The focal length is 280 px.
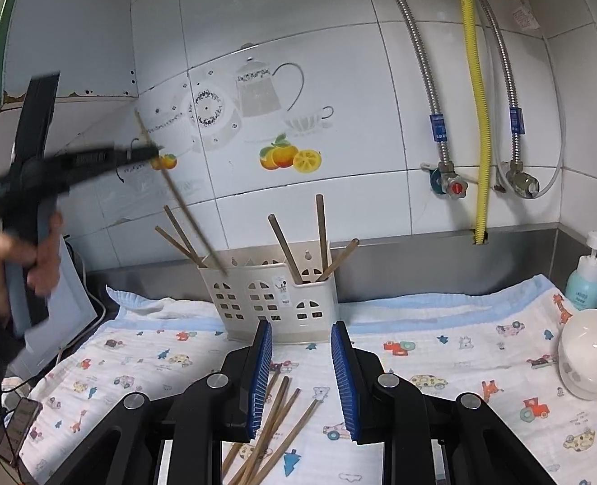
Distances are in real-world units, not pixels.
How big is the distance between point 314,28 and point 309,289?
40.5 centimetres

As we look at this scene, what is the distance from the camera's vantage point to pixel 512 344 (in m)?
0.285

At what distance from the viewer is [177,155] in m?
0.466

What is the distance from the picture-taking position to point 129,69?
396 millimetres

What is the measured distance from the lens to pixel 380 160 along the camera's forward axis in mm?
409

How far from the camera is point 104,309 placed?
62.1cm

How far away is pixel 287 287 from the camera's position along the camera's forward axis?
1.218ft

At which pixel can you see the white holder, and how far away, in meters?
[272, 305], 0.388 meters

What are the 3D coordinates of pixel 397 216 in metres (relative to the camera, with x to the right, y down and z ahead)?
(0.161, -0.044, 0.436)

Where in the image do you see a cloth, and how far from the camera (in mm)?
(458,381), 268 mm

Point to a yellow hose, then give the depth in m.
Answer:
[478, 88], 0.286 m

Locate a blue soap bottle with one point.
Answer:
(586, 282)

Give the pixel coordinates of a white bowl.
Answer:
(593, 350)

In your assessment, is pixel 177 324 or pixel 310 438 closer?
pixel 310 438

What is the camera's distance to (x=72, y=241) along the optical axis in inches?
24.16

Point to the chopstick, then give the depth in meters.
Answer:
[182,205], 0.496 meters

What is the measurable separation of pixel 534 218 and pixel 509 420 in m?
0.364

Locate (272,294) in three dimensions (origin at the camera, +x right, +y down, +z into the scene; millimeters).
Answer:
(-37, 72, 380)

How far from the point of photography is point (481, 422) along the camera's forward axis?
52 millimetres

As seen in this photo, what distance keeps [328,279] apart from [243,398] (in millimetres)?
299

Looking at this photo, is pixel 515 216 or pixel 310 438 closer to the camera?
pixel 310 438

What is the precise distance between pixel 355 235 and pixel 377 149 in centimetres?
14.7

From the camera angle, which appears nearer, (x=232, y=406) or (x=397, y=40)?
(x=232, y=406)
